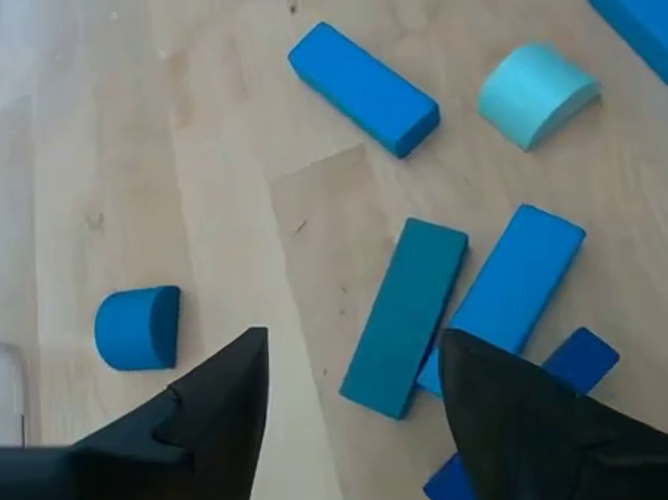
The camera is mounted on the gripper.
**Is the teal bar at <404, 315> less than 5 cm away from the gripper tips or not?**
No

